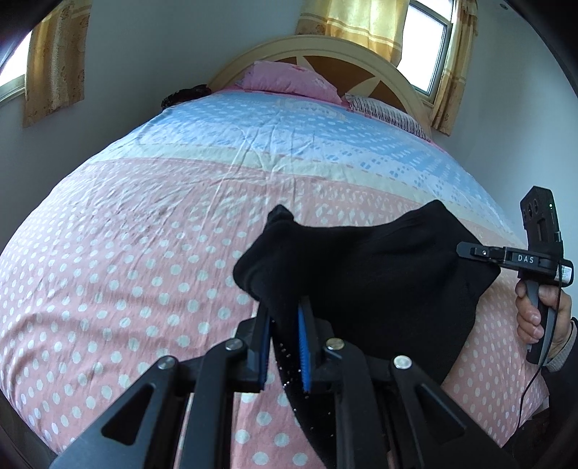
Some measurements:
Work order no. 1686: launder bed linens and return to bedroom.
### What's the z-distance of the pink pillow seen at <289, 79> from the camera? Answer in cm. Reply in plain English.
It's roughly 101.6 cm from the lens.

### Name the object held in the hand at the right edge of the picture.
It is a black handheld gripper device with a cable attached.

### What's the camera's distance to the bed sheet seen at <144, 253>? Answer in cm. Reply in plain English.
It's roughly 17.6 cm from the lens.

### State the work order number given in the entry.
Work order 1686

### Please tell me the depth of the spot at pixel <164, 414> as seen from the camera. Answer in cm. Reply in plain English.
It's 4.3 cm away.

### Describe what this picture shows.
A bedroom with a bed covered in a pink and blue dotted sheet, where black grippers, one of them hand-held at the right, are holding up a dark piece of fabric.

